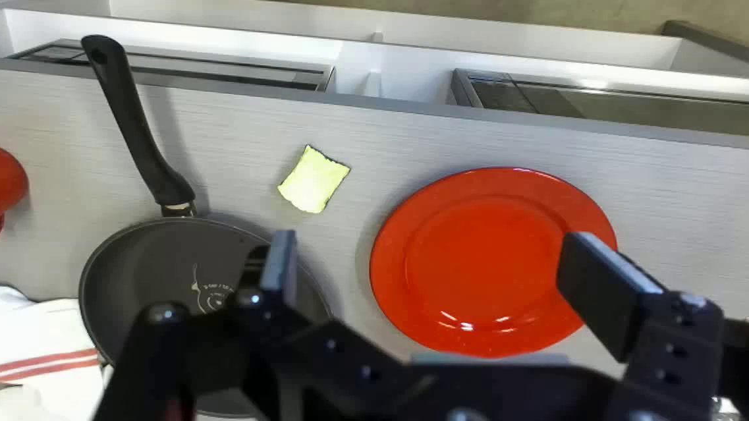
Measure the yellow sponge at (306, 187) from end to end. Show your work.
True size ~ 6.7 cm
Edge pixels: (294, 206), (328, 156)
Apparent size = sqrt((328 - 294)**2 + (206 - 156)**2) = 60 px
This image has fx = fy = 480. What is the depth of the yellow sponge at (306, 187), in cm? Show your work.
Depth = focal length * true size / apparent size = 480 * 6.7 / 60 = 53.6 cm
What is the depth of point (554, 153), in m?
0.48
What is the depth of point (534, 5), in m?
1.31
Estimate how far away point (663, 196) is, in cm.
49.0
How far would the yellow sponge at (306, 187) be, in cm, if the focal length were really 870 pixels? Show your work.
Depth = focal length * true size / apparent size = 870 * 6.7 / 60 = 97.2 cm
